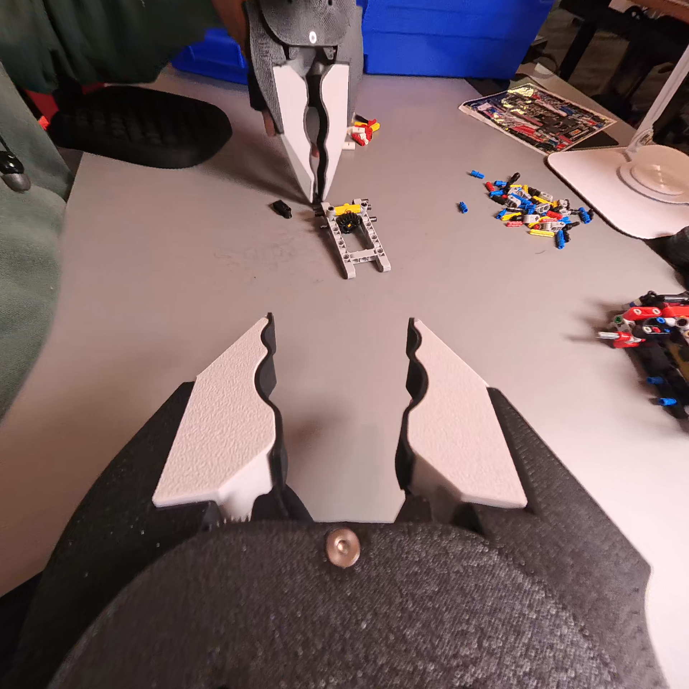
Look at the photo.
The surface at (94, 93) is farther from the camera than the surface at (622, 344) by 12.1 centimeters.
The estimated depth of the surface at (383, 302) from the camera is 24.2 centimeters.
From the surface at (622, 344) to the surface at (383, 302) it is 18.9 centimeters.
